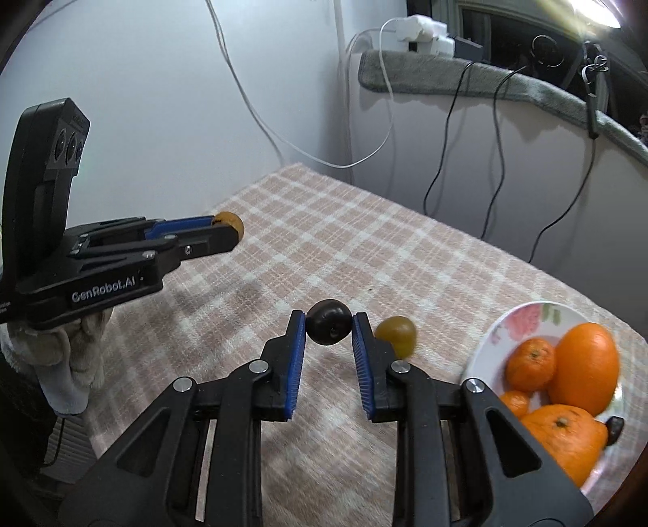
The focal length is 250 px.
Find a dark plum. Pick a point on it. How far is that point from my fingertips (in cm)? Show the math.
Where the fingertips would meet: at (328, 325), depth ≈ 12.9 cm
Dark plum: at (328, 327), depth ≈ 11.9 cm
Forward = object depth - fingertip depth = 11.9 - 12.9 = -1.0 cm
Right of the fingertips ≈ 0.0 cm
Down from the fingertips ≈ -0.2 cm
Distance = √(forward² + right² + down²) = √((-1.0)² + 0.0² + (-0.2)²) = 1.0 cm
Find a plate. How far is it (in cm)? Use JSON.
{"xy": [491, 336], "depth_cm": 13.5}
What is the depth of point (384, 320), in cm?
16.8
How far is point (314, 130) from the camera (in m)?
0.438
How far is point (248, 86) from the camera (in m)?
0.294
